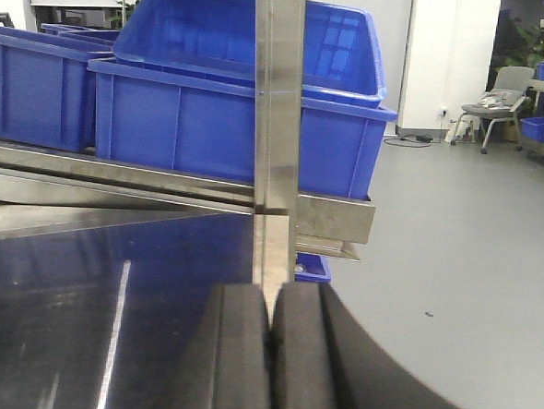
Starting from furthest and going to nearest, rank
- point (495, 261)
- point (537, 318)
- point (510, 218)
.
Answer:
1. point (510, 218)
2. point (495, 261)
3. point (537, 318)

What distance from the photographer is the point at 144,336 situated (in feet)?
1.29

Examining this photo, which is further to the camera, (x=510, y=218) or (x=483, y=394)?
(x=510, y=218)

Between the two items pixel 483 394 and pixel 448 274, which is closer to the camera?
pixel 483 394

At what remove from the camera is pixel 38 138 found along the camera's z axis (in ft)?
2.39

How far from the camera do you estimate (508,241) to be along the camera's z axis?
2.58m

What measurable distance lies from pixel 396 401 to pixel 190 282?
0.43 m

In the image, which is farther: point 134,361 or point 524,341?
point 524,341

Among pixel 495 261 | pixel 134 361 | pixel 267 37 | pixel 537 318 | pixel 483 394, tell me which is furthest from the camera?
pixel 495 261

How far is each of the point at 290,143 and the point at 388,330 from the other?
138.6 centimetres

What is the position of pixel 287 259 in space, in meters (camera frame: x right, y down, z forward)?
(0.019, 0.070, 0.581)

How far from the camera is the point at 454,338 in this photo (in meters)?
1.78

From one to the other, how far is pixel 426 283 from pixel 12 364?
2.05 meters

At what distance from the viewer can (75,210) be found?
2.257 ft

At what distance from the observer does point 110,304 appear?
436mm

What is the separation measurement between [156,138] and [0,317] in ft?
1.22

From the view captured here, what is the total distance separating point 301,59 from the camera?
59.9cm

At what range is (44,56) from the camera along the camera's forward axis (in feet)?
2.30

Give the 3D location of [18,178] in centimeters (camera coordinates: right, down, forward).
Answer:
(-36.3, -3.7, 65.9)

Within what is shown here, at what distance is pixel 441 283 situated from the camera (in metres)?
2.17

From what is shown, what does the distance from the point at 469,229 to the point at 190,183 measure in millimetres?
2439

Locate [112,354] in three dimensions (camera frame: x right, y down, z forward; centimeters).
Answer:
(-12.8, 12.0, 37.2)

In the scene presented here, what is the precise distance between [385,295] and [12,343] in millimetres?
1869
